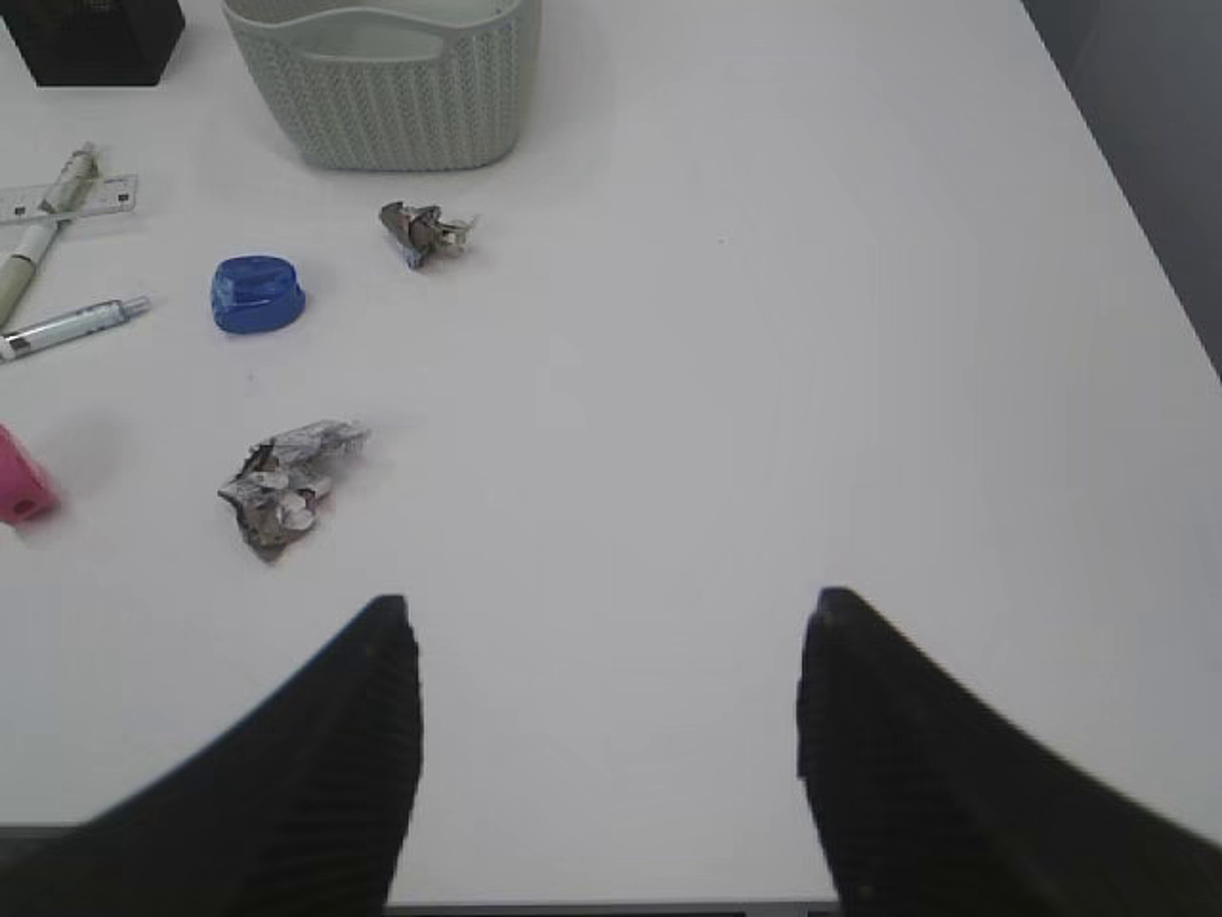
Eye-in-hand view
The width of the scrap is 33 mm.
The estimated depth of the scrap from the camera is 380 mm.
The estimate for the length of the scrap is 57 mm.
